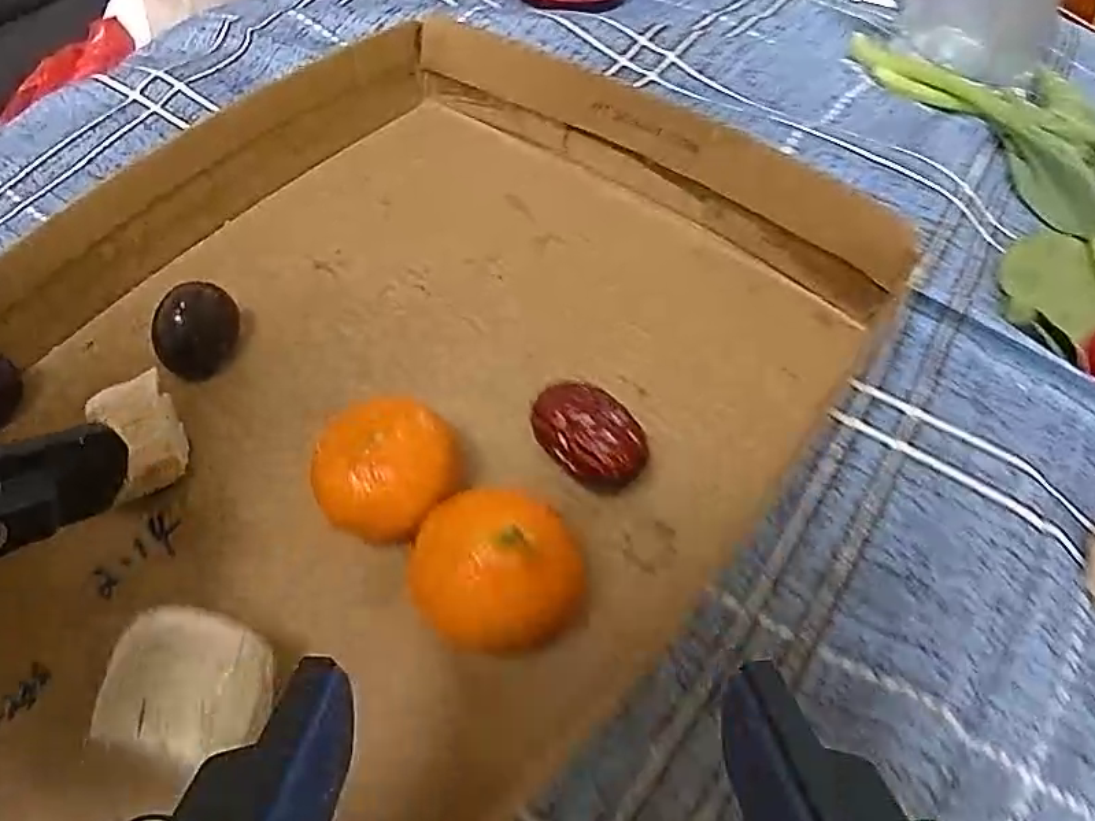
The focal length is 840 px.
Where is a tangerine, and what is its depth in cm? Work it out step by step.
Location: (495, 565)
Edge pixels: (407, 570), (584, 570)
Size in pixels = 584 − 407 = 177 px
True size ≈ 3.7 cm
Distance = focal length × true size / size in pixels = 840 × 3.7 / 177 = 17.6 cm
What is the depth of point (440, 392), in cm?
22.5
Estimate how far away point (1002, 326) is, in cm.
23.3
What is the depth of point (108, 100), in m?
0.312
